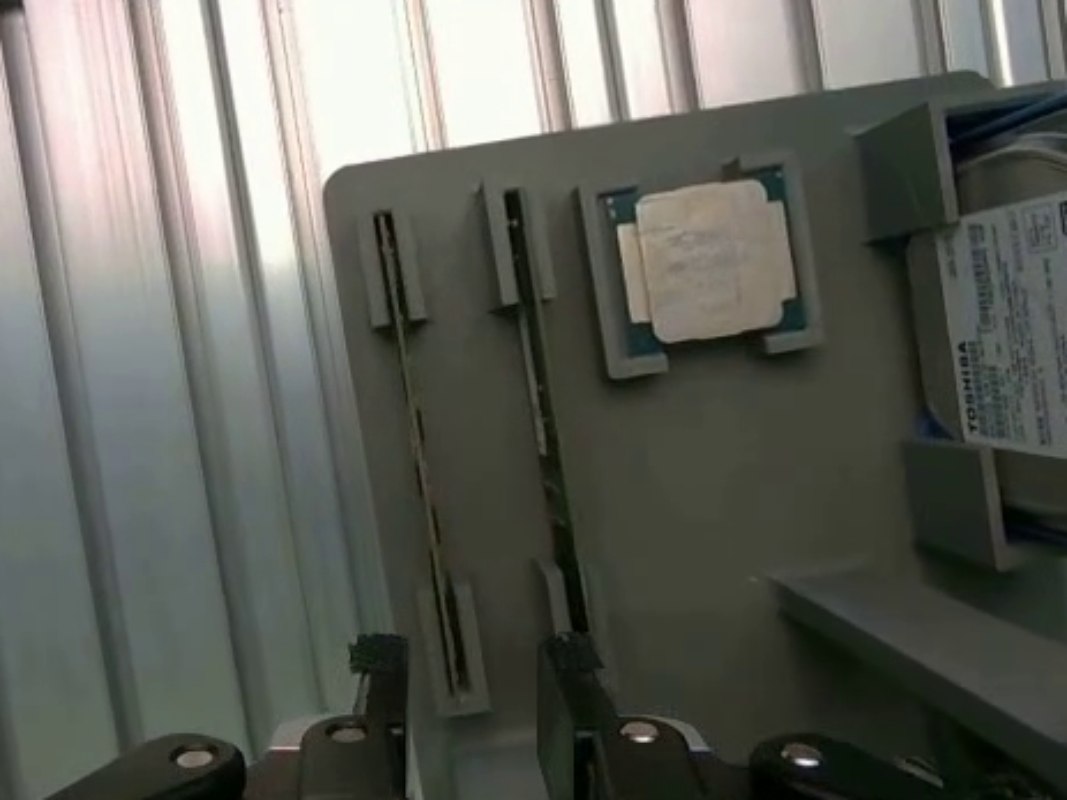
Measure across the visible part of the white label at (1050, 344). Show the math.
Actual size ~ 6.2 cm
Opposite edges: (1050, 197), (1050, 455)
Size in the image = 455 - 197 = 258 px
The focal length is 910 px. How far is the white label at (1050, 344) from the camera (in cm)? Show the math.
Depth = focal length * actual size / size in the image = 910 * 6.2 / 258 = 21.9 cm
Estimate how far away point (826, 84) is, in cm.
27.9
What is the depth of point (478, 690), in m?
0.25
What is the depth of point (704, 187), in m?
0.26
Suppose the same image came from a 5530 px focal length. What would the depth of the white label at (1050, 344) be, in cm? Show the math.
Depth = focal length * actual size / size in the image = 5530 * 6.2 / 258 = 132.9 cm
